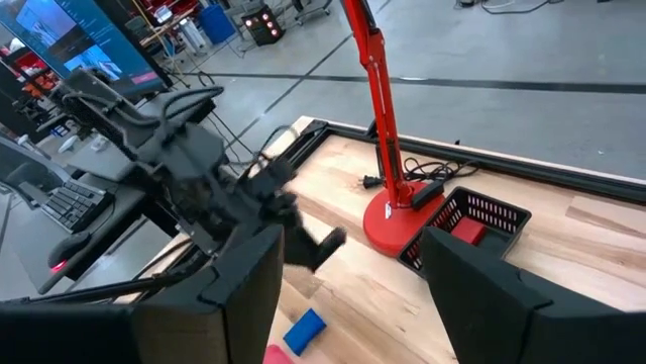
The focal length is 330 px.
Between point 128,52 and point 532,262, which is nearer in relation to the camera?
point 532,262

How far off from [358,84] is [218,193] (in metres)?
2.769

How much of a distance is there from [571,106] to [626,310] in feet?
5.747

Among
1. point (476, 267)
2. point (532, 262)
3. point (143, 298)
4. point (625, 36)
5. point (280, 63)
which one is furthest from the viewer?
point (280, 63)

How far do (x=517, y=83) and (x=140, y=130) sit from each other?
2226mm

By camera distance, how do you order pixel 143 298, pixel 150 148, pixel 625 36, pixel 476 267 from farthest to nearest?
pixel 625 36
pixel 143 298
pixel 150 148
pixel 476 267

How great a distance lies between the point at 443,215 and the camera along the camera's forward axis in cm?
49.8

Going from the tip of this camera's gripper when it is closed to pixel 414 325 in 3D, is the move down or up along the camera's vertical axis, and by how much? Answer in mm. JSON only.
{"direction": "down", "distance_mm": 175}

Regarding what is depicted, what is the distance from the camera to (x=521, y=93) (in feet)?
6.412

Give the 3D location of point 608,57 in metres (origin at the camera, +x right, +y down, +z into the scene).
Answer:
(1.612, -0.717, 1.840)

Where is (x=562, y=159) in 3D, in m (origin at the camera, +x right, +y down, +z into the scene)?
(1.118, -0.115, 1.518)

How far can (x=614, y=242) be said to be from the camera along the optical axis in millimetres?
409

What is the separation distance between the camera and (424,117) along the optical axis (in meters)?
2.198

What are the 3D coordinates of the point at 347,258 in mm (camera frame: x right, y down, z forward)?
(42, 131, 574)

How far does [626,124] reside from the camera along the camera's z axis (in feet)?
4.905

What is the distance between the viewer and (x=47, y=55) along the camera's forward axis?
112.2 centimetres

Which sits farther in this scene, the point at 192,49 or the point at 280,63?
the point at 192,49

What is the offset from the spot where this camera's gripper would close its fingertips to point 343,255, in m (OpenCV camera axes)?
(0.025, 0.108, 0.473)

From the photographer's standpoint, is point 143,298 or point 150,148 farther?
point 143,298

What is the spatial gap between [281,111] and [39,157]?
2013mm

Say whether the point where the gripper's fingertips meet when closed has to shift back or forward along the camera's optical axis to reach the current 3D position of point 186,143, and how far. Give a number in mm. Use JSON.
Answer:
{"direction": "forward", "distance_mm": 243}

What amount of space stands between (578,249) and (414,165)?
302 mm

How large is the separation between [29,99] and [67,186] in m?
3.160

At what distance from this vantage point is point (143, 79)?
91.3cm

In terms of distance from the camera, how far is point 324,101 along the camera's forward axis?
9.896 ft

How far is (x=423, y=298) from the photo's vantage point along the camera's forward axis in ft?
1.533

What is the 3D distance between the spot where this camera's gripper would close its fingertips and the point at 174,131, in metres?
0.309
